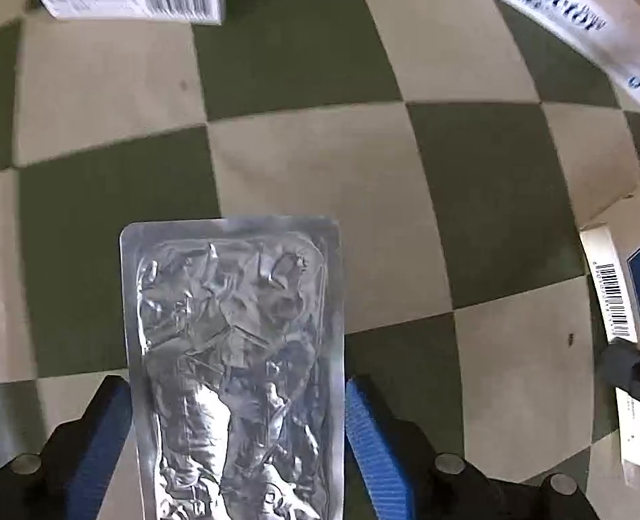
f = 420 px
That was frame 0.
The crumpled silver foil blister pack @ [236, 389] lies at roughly 0.106m from the camera.
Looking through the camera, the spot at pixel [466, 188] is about 0.142m away.
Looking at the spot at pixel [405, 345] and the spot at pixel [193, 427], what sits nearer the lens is the spot at pixel [193, 427].
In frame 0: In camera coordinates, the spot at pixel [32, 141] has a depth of 0.115m.
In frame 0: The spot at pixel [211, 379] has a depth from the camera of 0.106m.
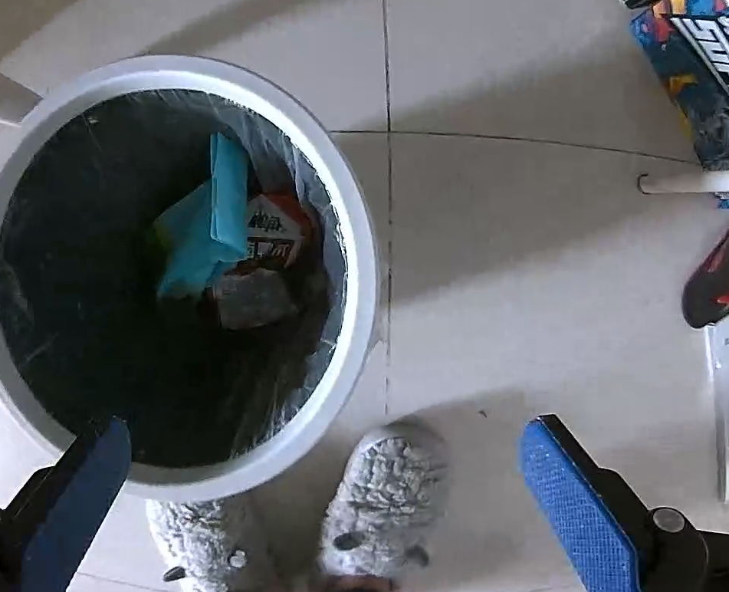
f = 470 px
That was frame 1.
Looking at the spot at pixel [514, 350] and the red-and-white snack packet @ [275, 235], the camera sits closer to the red-and-white snack packet @ [275, 235].
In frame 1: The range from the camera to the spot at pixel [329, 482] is 0.510m.
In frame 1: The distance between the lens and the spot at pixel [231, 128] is 0.271m.
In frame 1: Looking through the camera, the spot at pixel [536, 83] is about 0.483m away.
